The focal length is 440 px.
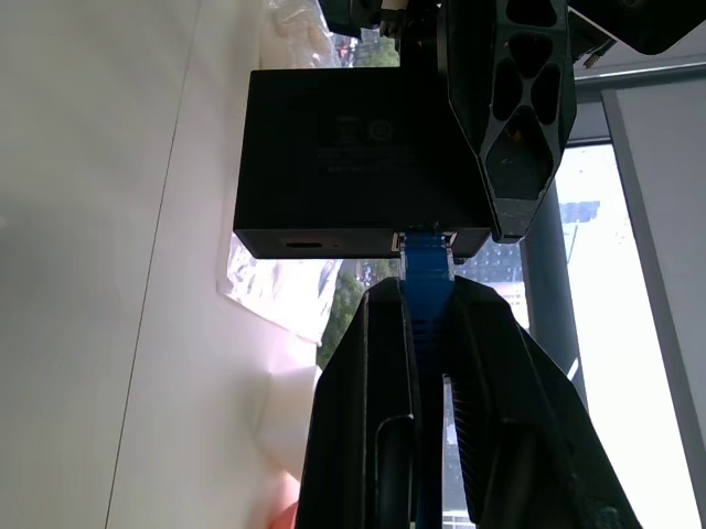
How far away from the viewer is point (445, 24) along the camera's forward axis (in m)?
0.099

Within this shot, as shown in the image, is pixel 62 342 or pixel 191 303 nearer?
pixel 62 342

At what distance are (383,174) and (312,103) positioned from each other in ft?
0.100

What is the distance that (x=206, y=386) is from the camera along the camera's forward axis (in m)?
0.360

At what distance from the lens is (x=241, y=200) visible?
108mm

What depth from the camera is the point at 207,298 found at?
14.55 inches

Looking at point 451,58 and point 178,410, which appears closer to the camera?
point 451,58

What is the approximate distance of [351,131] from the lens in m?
0.109

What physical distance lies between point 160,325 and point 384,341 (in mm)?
271

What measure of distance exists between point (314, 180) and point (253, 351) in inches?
14.58

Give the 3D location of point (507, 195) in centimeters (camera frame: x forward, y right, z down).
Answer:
(9.4, 3.5, -1.5)

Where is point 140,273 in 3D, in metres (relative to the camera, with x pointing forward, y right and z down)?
(0.286, -0.137, 0.007)

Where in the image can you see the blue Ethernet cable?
(425, 259)

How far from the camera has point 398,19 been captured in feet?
0.421

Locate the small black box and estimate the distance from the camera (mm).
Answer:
[354,165], 104 mm

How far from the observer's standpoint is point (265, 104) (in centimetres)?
11.2

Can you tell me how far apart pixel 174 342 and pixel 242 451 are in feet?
0.509

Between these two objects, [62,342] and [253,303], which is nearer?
[62,342]

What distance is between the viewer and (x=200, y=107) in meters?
0.365
